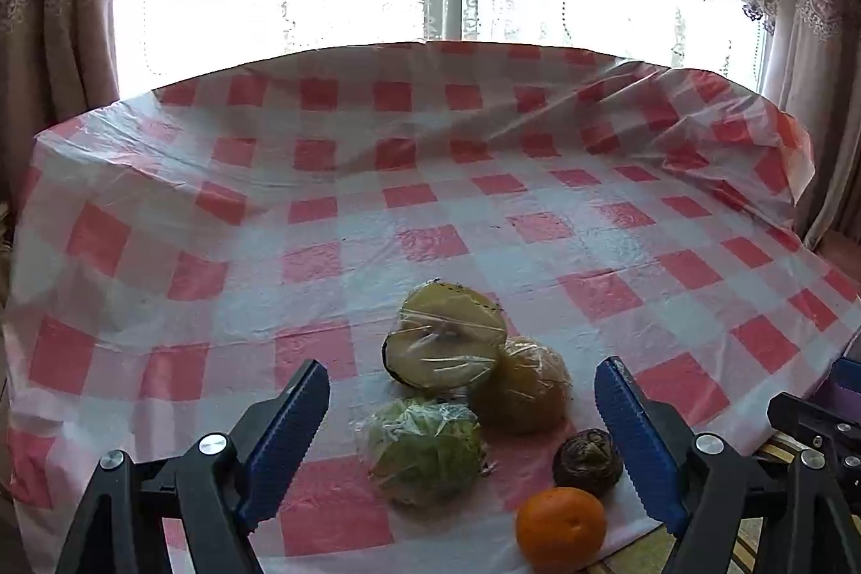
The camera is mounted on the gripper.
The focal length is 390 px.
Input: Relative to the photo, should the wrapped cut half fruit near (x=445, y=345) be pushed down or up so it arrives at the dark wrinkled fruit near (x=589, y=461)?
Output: down
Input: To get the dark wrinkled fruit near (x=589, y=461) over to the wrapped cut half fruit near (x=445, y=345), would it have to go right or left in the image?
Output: left
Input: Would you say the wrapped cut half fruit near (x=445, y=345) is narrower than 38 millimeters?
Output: no
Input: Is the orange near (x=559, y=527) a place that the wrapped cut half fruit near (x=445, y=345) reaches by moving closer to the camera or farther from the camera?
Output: closer
